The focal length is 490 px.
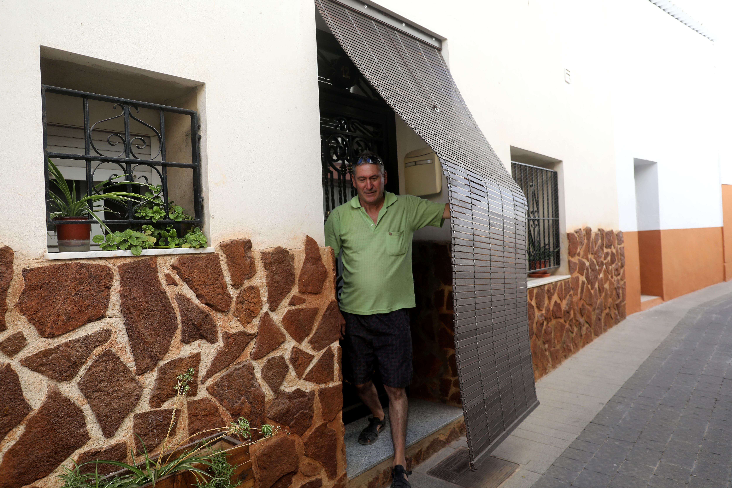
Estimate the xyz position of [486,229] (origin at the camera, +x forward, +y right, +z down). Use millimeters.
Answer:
(2867, 709, -88)

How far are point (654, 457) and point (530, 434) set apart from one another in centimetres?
86

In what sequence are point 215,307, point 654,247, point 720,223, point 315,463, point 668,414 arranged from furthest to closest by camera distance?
1. point 720,223
2. point 654,247
3. point 668,414
4. point 315,463
5. point 215,307

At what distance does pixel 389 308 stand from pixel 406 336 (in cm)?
24

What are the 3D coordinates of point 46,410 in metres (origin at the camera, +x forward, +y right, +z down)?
(1.72, -1.13, 0.59)

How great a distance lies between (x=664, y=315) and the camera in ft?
26.2

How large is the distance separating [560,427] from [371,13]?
3.54 meters

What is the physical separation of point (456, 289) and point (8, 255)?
1894 mm

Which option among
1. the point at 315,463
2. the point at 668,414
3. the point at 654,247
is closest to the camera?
the point at 315,463

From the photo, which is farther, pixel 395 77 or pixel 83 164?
pixel 395 77

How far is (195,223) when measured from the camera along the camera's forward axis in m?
2.29

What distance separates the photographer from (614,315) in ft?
23.9

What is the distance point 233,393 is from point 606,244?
20.7ft

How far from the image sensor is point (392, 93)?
2.77m

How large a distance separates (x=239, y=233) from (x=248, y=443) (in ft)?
3.18

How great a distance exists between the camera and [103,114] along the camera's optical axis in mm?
2359

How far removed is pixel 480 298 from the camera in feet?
9.09

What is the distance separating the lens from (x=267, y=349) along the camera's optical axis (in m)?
2.46

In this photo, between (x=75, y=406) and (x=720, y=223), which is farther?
(x=720, y=223)

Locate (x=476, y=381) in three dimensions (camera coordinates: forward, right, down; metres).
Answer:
(2.68, 0.61, 0.75)

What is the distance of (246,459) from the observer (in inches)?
79.2

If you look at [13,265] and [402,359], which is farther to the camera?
[402,359]

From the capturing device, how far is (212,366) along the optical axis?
2225 mm
